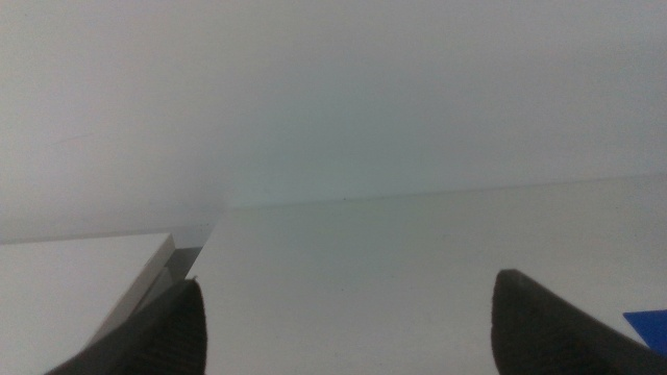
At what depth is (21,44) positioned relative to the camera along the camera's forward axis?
0.591 meters

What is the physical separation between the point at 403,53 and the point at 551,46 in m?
0.178

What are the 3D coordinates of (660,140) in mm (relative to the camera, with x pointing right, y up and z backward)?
(425, 62, -615)

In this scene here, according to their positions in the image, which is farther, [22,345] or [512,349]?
[22,345]

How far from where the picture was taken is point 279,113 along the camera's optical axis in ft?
2.031

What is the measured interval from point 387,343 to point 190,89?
408mm

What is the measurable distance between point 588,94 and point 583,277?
26.9 centimetres

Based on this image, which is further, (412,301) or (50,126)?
(50,126)

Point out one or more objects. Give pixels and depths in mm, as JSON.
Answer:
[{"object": "mat", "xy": [649, 325], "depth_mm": 368}]

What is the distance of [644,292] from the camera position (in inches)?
16.15

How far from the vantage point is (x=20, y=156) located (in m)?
0.653

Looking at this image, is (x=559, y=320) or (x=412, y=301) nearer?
(x=559, y=320)

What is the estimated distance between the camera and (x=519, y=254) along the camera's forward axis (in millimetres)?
487

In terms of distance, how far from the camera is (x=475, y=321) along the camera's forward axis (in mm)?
400

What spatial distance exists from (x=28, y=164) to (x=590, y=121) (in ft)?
2.480

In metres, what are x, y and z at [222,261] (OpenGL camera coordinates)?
(-0.126, -0.085, -0.541)

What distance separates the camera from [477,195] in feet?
2.073

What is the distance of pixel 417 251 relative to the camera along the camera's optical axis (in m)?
0.516
